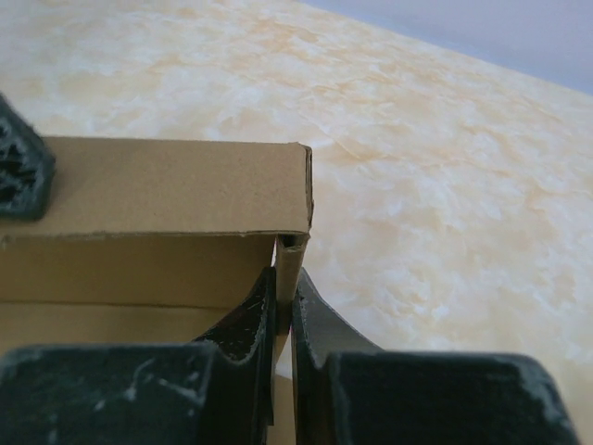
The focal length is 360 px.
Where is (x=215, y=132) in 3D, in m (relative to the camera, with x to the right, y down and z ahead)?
(-0.066, -0.076, 0.294)

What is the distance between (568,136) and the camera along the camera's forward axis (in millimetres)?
366

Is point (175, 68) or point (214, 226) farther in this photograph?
point (175, 68)

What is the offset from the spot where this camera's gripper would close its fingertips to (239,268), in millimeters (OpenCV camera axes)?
(-20, -2, 2)

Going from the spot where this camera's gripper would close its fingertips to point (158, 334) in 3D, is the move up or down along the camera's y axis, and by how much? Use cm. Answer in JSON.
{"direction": "down", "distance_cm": 3.3}

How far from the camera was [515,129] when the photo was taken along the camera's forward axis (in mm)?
360

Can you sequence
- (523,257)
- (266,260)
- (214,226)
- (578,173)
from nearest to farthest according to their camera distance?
(214,226) < (266,260) < (523,257) < (578,173)

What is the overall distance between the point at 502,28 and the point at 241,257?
458 mm

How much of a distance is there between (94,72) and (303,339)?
341 millimetres

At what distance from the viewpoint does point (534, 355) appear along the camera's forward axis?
21.6 centimetres

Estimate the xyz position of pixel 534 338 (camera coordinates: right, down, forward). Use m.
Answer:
(0.148, 0.070, 0.223)

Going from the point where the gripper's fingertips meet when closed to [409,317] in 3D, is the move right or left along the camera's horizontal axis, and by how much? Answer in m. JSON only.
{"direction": "right", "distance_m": 0.072}

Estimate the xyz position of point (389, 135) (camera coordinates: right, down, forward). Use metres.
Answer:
(0.083, -0.080, 0.324)

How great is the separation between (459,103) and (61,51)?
38.9 centimetres

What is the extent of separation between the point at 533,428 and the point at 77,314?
19.7 cm

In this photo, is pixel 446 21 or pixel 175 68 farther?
pixel 446 21

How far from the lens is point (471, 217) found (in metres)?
0.278

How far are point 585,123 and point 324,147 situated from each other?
303 mm

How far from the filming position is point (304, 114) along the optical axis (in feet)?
1.065

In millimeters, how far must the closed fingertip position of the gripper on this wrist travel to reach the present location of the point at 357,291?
89

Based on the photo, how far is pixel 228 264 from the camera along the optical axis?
0.489 ft

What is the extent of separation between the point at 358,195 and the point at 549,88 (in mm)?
324

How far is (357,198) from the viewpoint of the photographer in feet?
0.892

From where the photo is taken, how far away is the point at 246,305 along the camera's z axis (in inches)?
3.98

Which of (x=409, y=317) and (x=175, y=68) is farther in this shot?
(x=175, y=68)

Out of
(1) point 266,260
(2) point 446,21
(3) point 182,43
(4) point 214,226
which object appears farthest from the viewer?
(2) point 446,21

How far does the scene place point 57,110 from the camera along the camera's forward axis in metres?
0.284
